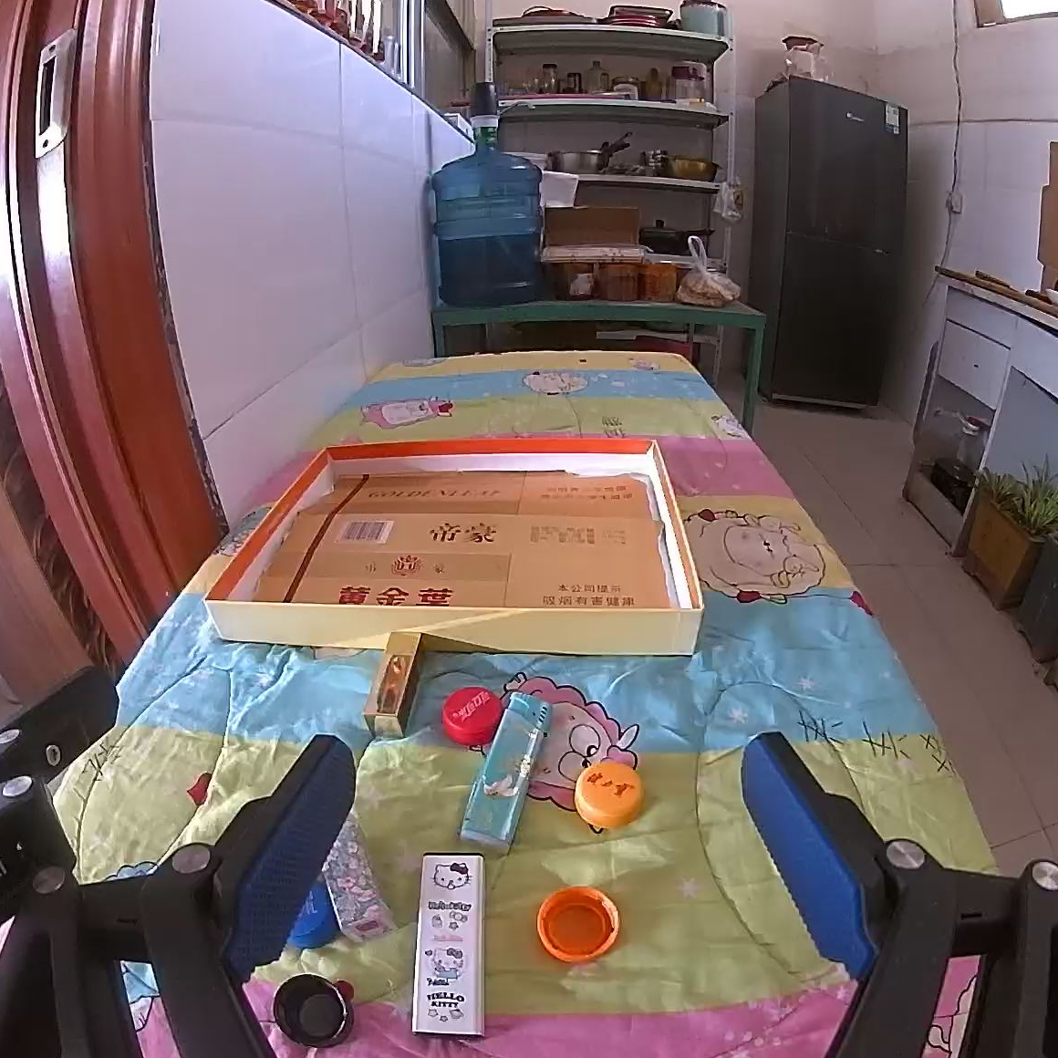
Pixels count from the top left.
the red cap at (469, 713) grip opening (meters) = 0.03
